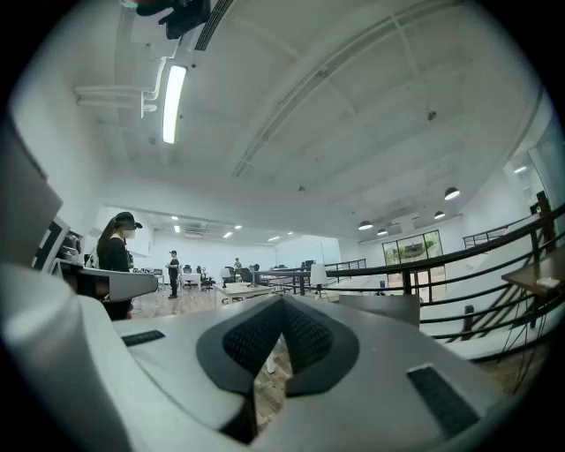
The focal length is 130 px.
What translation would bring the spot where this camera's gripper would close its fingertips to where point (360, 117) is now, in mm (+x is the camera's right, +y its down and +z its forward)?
(1395, -1993, 1690)

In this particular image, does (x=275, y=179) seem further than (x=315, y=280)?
Yes

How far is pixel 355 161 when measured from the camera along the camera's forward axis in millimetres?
2933

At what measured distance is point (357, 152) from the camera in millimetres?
2626

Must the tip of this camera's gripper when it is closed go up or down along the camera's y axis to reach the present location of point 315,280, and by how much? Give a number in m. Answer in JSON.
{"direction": "down", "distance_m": 0.394}

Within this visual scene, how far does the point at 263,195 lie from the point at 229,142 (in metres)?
1.533

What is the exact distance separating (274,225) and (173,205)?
7.673ft

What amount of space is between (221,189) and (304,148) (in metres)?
2.002

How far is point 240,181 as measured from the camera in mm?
3083

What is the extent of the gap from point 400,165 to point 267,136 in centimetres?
362.9

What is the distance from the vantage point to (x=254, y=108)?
1.600m

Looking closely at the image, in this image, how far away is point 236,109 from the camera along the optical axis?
1586 mm

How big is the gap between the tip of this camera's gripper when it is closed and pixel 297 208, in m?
3.995

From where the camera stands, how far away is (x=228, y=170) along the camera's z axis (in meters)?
2.807

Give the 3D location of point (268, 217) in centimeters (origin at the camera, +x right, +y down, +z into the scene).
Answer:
(-36.4, -21.8, 339.7)

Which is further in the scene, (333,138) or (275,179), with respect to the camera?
(275,179)

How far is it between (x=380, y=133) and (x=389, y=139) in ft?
1.123

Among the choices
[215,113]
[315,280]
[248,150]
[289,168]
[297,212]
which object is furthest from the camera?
[297,212]

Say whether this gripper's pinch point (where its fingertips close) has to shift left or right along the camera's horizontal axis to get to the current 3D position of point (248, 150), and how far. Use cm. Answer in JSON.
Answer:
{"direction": "left", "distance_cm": 64.4}

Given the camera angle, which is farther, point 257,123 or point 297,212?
point 297,212

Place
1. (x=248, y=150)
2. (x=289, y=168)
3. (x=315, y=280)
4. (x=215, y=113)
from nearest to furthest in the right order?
1. (x=315, y=280)
2. (x=215, y=113)
3. (x=248, y=150)
4. (x=289, y=168)

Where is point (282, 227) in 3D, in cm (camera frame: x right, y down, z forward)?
(-0.2, 3.3, 361.0)

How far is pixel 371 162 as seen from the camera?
2.919m

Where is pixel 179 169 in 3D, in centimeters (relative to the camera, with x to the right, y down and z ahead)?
(-214.9, -117.0, 224.8)

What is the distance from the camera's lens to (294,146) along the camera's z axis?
8.244 feet

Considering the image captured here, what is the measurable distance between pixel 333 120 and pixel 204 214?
3000 mm

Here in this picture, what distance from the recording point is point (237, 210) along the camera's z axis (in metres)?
2.908
